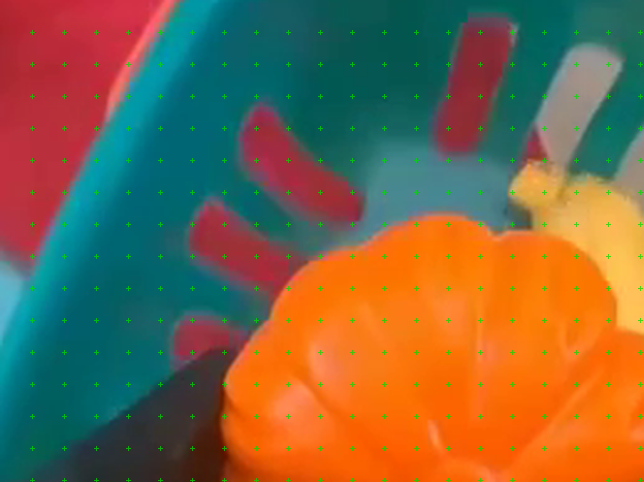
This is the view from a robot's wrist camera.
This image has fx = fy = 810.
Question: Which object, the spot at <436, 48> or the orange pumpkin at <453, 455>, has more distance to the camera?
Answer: spot at <436, 48>

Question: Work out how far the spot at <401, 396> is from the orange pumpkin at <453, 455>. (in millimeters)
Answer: 8

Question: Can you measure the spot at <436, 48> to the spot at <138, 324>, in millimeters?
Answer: 104

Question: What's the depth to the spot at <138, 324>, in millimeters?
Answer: 165

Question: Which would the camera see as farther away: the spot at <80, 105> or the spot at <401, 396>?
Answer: spot at <80, 105>

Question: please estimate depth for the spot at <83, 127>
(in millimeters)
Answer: 246

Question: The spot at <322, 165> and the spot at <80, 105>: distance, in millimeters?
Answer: 78

